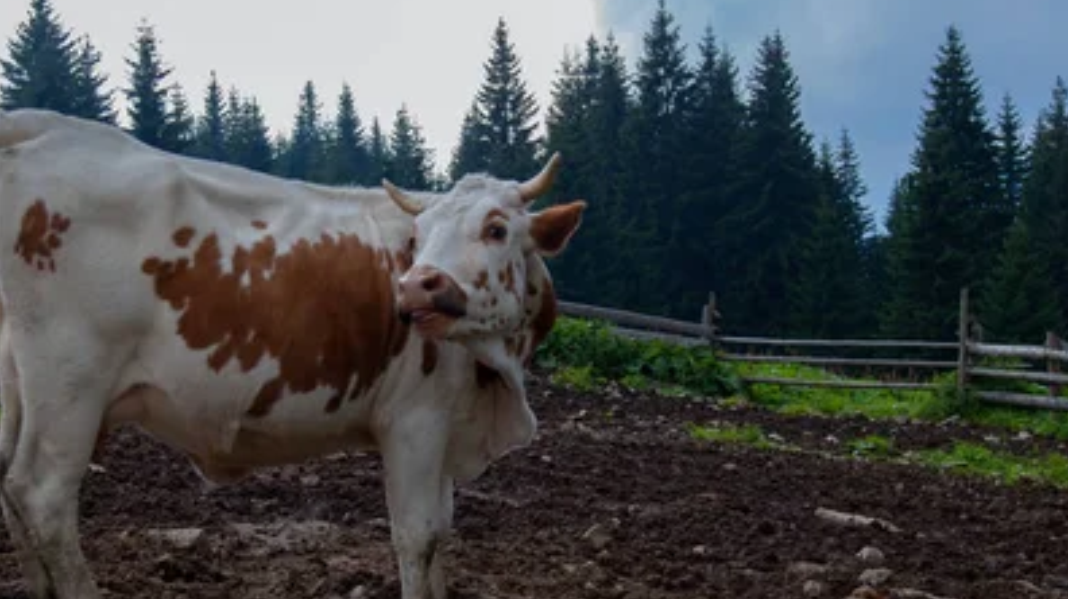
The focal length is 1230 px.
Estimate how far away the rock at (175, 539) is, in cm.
603.5
